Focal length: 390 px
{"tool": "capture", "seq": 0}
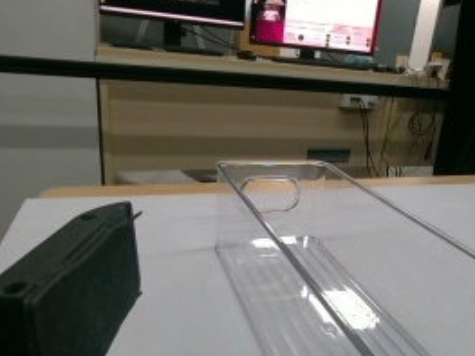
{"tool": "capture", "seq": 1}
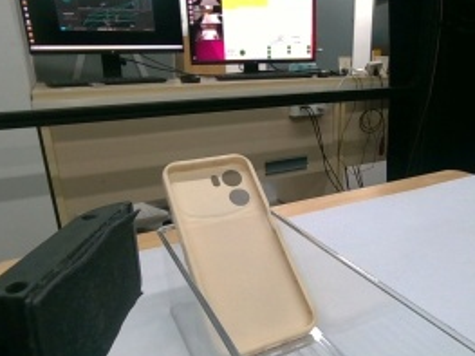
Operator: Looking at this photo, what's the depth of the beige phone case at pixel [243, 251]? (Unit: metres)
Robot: 0.31
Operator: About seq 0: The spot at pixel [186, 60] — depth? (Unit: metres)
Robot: 1.43
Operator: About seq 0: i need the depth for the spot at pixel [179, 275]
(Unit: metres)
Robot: 0.29
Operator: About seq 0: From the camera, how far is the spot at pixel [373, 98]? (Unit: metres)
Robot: 1.65
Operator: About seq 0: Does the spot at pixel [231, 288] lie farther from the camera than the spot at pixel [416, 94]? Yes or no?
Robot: no
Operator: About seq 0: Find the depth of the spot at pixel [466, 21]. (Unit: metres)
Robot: 1.35
